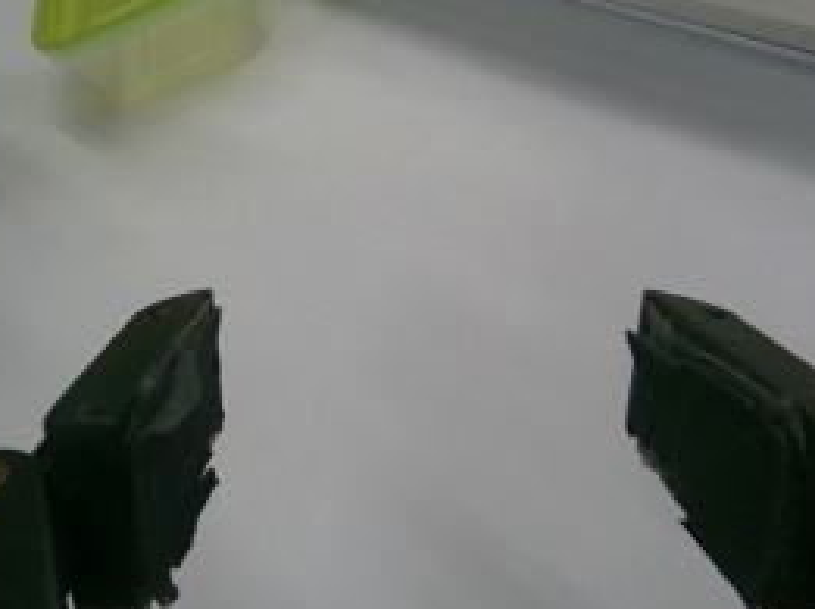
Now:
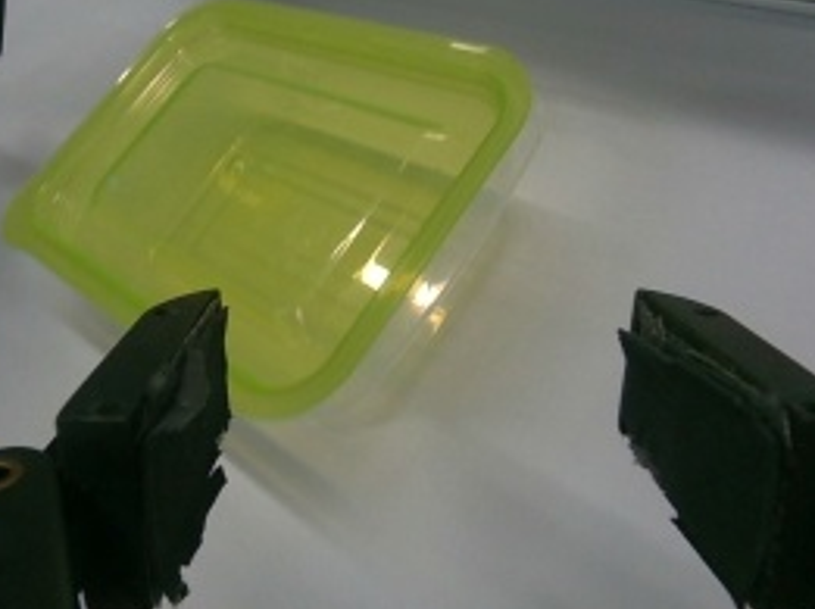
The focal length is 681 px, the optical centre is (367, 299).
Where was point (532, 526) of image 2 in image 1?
[522, 441]
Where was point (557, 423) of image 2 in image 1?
[548, 362]
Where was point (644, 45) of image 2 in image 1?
[643, 67]
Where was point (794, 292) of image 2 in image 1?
[749, 272]
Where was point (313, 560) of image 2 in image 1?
[330, 463]
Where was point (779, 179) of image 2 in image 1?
[744, 184]
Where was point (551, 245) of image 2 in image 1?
[552, 221]
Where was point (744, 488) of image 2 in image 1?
on the gripper
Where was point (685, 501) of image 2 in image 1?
on the gripper
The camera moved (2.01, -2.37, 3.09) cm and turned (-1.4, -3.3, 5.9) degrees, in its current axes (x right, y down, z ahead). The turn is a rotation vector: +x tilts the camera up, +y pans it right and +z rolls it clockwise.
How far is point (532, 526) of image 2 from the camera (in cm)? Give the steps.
In image 1: (522, 441)
Lens distortion: small
Corrected for the turn = (522, 441) rotated by (1.4, 3.3, -5.9) degrees = (576, 407)
Shift in y = 407 - 526 = -119 px
Pixels from centre = 407 - 299 = 108 px
Depth = (focal length * move down - pixels from centre * move ahead) / shift = (681 * (-2.37) - 108 * 3.09) / (-119) = (-1613.97 - 333.72) / (-119) = -1947.69 / (-119) = 16.4 cm
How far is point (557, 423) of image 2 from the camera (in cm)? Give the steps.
In image 1: (548, 362)
Lens distortion: small
Corrected for the turn = (548, 362) rotated by (1.4, 3.3, -5.9) degrees = (595, 325)
Shift in y = 325 - 423 = -98 px
Pixels from centre = 325 - 299 = 26 px
Depth = (focal length * move down - pixels from centre * move ahead) / shift = (681 * (-2.37) - 26 * 3.09) / (-98) = (-1613.97 - 80.34) / (-98) = -1694.31 / (-98) = 17.3 cm
